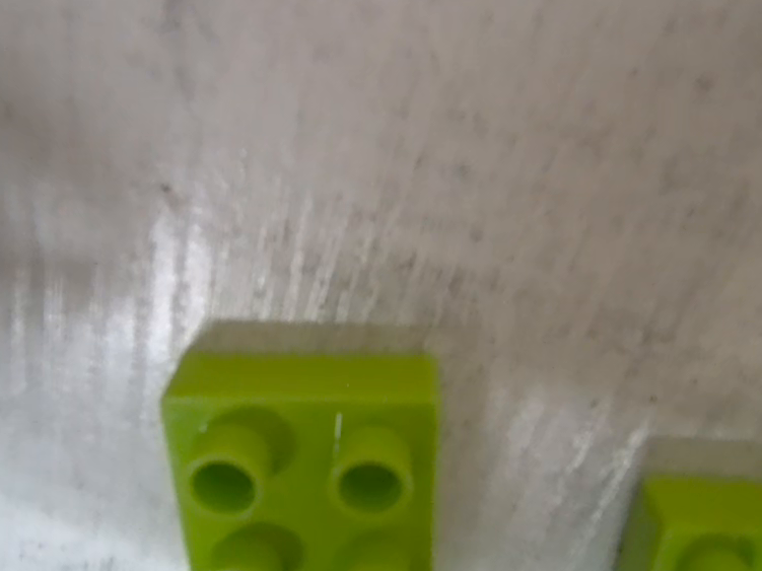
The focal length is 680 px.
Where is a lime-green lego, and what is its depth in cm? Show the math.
Position in the image: (300, 437)
Endpoints: (189, 565), (429, 569)
Size in the image = sqrt((429 - 189)**2 + (569 - 565)**2) = 240 px
Physical size ~ 3.0 cm
Depth = focal length * physical size / size in the image = 680 * 3.0 / 240 = 8.5 cm
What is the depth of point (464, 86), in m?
0.073
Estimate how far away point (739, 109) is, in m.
0.074
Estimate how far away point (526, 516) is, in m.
0.099
